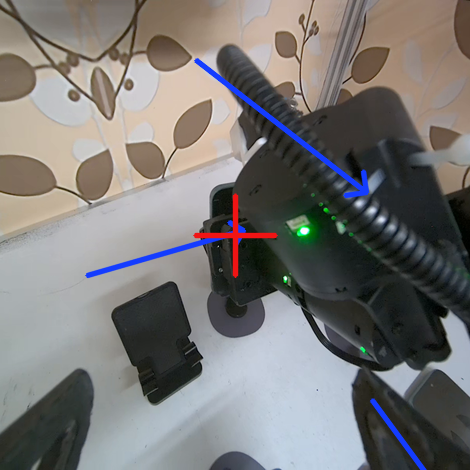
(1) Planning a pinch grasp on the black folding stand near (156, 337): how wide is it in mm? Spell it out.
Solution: sixty-seven millimetres
